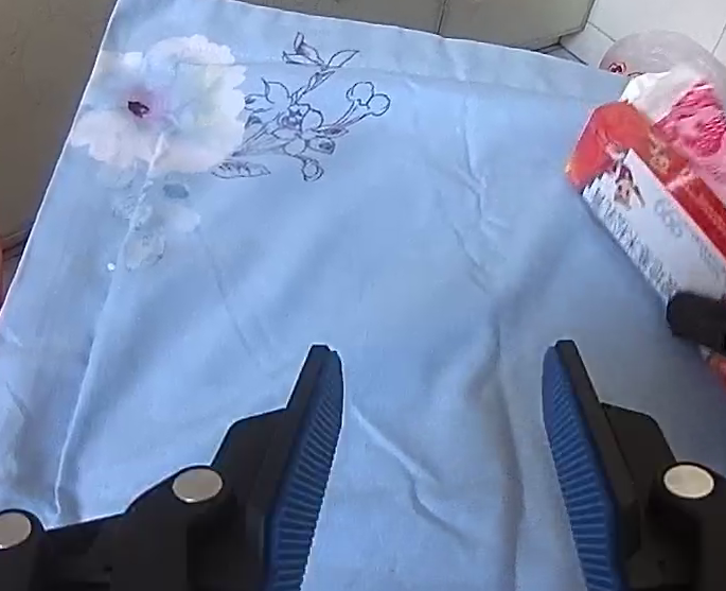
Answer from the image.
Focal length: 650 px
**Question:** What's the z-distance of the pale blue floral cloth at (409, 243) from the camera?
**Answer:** about 255 millimeters

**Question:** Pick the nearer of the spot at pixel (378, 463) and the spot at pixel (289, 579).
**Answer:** the spot at pixel (289, 579)

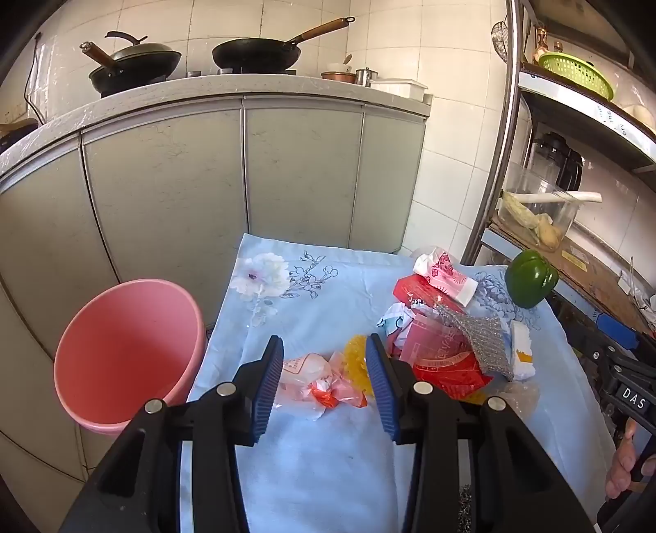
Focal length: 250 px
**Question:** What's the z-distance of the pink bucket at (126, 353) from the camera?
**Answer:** about 302 millimeters

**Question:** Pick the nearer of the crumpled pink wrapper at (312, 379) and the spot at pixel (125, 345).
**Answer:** the crumpled pink wrapper at (312, 379)

